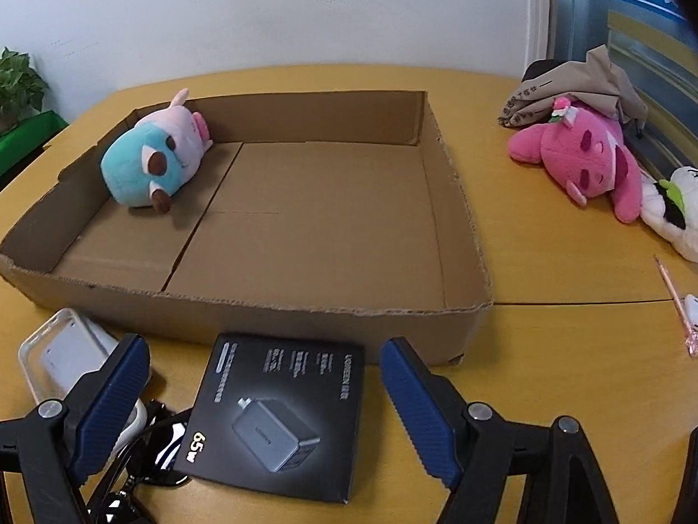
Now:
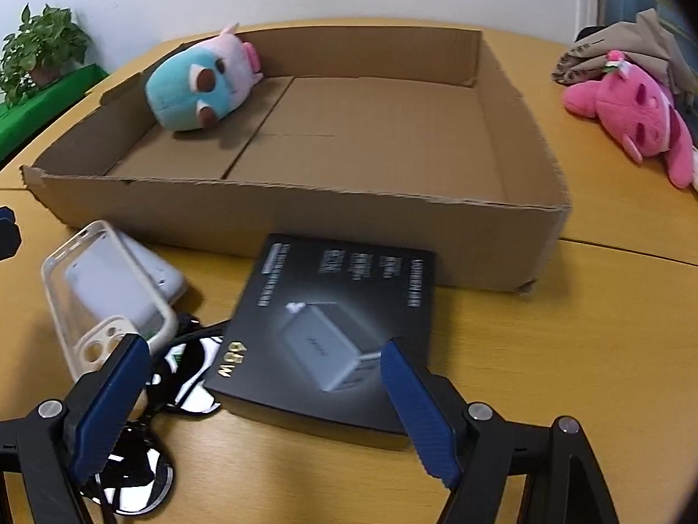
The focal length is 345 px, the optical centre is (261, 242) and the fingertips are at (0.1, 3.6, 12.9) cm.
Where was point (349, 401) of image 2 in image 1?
[292, 479]
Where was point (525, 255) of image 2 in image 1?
[449, 342]
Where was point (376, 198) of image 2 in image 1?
[308, 313]
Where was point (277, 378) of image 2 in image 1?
[232, 462]
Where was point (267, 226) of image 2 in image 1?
[217, 327]
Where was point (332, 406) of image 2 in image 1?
[279, 482]
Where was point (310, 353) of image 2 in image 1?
[258, 441]
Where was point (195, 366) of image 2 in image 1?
[166, 446]
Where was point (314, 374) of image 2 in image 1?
[263, 458]
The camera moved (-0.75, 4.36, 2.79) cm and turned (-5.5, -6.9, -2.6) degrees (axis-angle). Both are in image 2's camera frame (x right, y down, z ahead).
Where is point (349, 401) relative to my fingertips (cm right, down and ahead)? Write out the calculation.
Match in image 1: (292, 479)
Lens distortion: too large to triangulate
Estimated depth ≈ 12.7 cm
Right of the camera ≈ 3.6 cm
Down from the camera ≈ 6.5 cm
From the fingertips = (right, down, depth) − fingertips = (3.6, 6.5, 12.7) − (0.1, 3.6, 12.9) = (3.5, 2.9, -0.2) cm
Would closing now pinch that exact spot? no
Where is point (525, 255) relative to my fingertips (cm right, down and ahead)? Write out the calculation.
Match in image 1: (449, 342)
Lens distortion: too large to triangulate
Estimated depth ≈ 15.1 cm
Right of the camera ≈ 14.7 cm
Down from the camera ≈ 0.7 cm
From the fingertips = (right, down, depth) − fingertips = (14.7, 0.7, 15.1) − (0.1, 3.6, 12.9) = (14.6, -2.9, 2.2) cm
Would closing now pinch that exact spot? no
